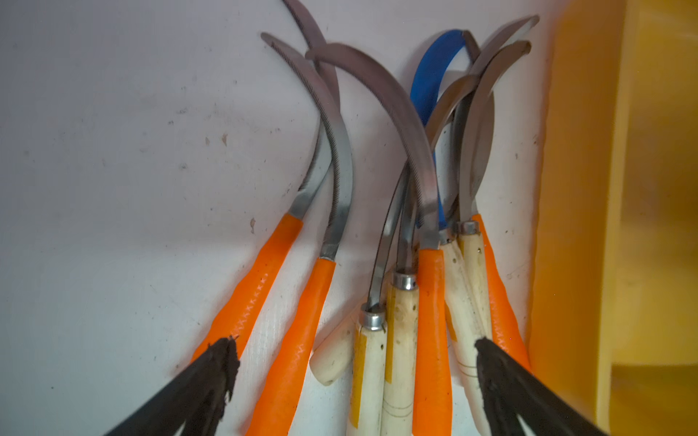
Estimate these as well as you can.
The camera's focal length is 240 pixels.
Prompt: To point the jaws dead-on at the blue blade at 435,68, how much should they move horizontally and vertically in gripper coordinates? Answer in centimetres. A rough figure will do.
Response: Right by 7 centimetres, up by 10 centimetres

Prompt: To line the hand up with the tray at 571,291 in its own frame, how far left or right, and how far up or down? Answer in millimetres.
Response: Right by 151 millimetres, down by 30 millimetres

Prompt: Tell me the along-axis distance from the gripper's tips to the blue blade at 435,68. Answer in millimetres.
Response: Roughly 158 millimetres

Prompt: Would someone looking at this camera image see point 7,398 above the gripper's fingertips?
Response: No

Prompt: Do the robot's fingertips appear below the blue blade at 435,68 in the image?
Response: Yes

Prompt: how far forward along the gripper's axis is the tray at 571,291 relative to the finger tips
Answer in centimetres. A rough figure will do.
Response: Roughly 6 centimetres

